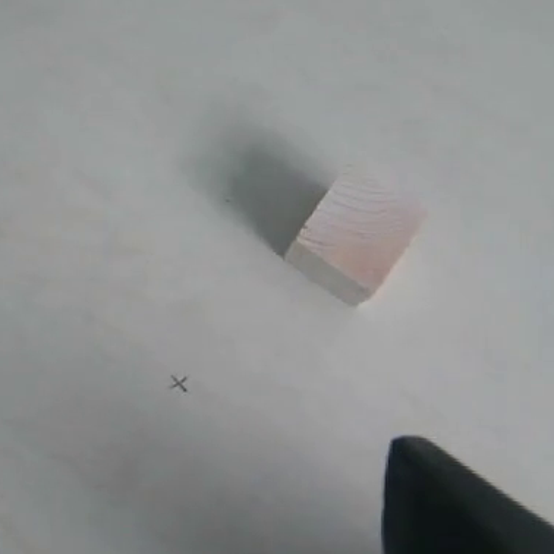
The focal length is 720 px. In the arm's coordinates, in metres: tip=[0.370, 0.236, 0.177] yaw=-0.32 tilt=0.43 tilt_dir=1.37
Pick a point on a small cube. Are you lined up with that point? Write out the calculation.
Small cube: pixel (362, 226)
Going straight down, the gripper lands at: (195, 408)
Error right in the picture ~ 0.066 m
Error up in the picture ~ 0.075 m
Picture right, in the arm's axes = (cos(yaw), sin(yaw)) = (cos(-0.32), sin(-0.32)) = (0.949, -0.315)
Picture up, in the arm's axes = (-sin(yaw), cos(yaw)) = (0.315, 0.949)
Move = error right * picture right + error up * picture up = 0.066 * (0.949, -0.315) + 0.075 * (0.315, 0.949) = (0.086, 0.050) m
Goal = tip + move = (0.370, 0.236) + (0.086, 0.050) = (0.456, 0.286) m
Distance to move = sqrt(0.086**2 + 0.050**2) = 0.099 m
Lined up (within 0.02 m)? 0.099 >= 0.02, so no
